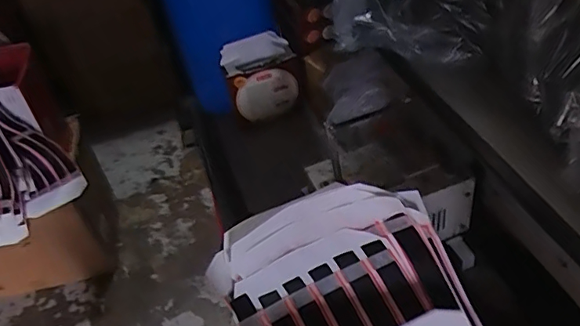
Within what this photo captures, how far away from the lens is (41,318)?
5.550ft

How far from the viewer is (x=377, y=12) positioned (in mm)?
491

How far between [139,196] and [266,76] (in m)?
1.329

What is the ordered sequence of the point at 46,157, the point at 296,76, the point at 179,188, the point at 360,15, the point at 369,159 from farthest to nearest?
the point at 179,188 → the point at 46,157 → the point at 296,76 → the point at 369,159 → the point at 360,15

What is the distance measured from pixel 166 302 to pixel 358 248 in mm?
1158

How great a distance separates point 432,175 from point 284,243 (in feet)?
0.631

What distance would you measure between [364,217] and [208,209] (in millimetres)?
1356

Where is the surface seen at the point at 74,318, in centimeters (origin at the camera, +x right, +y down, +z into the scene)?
(-67.5, 48.8, 158.6)

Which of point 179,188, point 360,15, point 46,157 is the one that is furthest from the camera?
point 179,188

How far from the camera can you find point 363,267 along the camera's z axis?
1.897 feet

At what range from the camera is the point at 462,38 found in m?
0.462

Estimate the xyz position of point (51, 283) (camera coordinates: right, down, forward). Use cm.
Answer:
(-81.4, 41.1, 172.4)

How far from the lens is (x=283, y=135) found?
906mm

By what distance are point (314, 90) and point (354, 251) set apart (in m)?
0.363

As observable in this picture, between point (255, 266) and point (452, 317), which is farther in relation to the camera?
point (255, 266)

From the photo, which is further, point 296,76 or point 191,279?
point 191,279

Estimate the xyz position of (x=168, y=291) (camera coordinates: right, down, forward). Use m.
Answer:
(-0.396, 0.419, 1.651)

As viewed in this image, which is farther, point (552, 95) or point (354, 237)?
point (354, 237)

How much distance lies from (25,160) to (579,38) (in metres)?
1.509

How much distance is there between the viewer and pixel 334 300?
59.0 centimetres

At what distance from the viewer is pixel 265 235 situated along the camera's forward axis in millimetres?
557

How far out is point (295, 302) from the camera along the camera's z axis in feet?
1.953

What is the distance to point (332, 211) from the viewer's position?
542 millimetres
